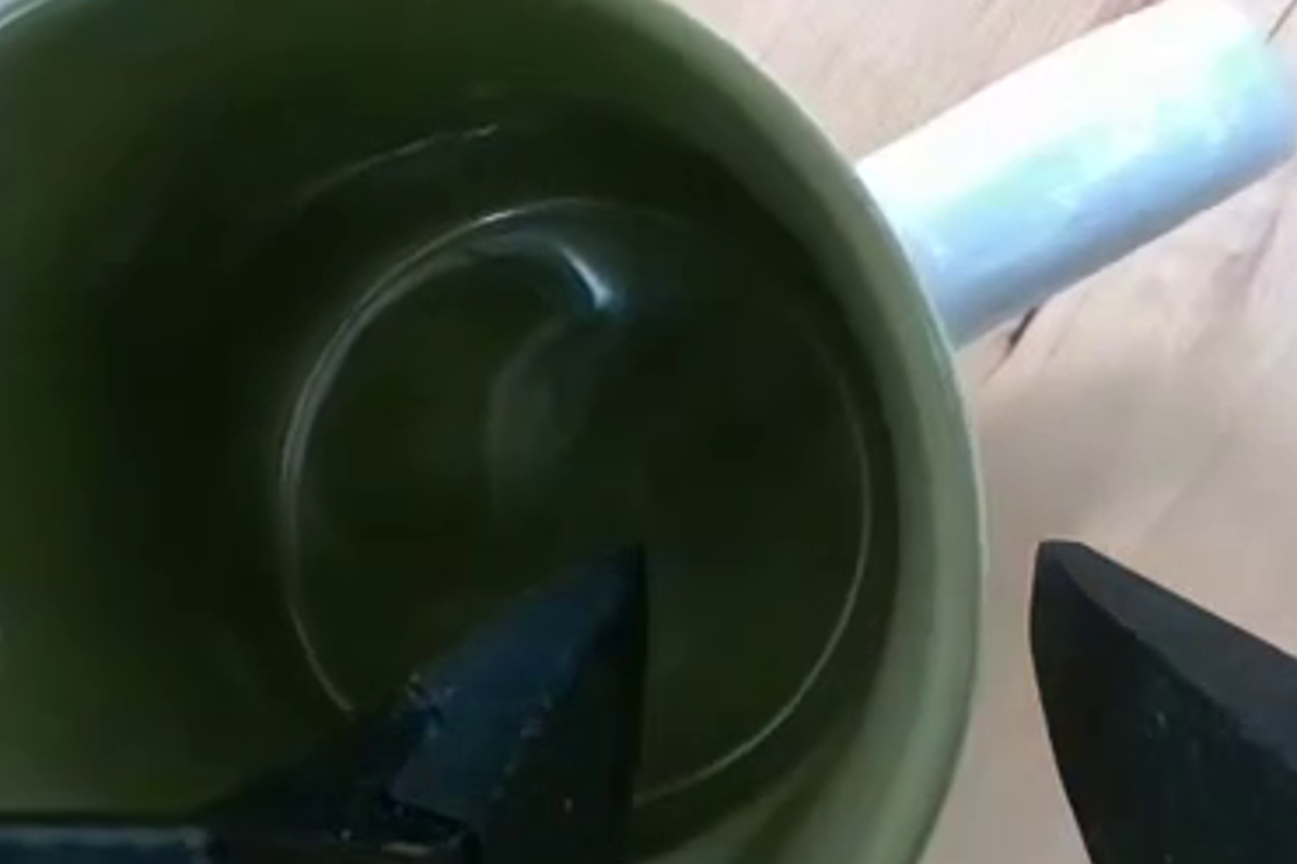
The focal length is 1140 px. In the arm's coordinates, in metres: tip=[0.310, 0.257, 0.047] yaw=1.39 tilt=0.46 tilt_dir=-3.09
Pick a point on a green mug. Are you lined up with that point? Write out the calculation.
Green mug: at (337, 285)
Where the gripper would land: (865, 570)
Error right in the picture ≈ -0.066 m
Error up in the picture ≈ 0.037 m
Picture right, in the arm's axes = (cos(yaw), sin(yaw)) = (cos(1.39), sin(1.39)) = (0.180, 0.984)
Picture up, in the arm's axes = (-sin(yaw), cos(yaw)) = (-0.984, 0.180)
Move = error right · picture right + error up · picture up = -0.066 · (0.180, 0.984) + 0.037 · (-0.984, 0.180) = (-0.048, -0.058) m
Target = tip + move = (0.310, 0.257) + (-0.048, -0.058) = (0.262, 0.199) m
Length of the move = √((-0.048)² + (-0.058)²) = 0.075 m
Lined up (within 0.02 m)? 0.075 ≥ 0.02, so no
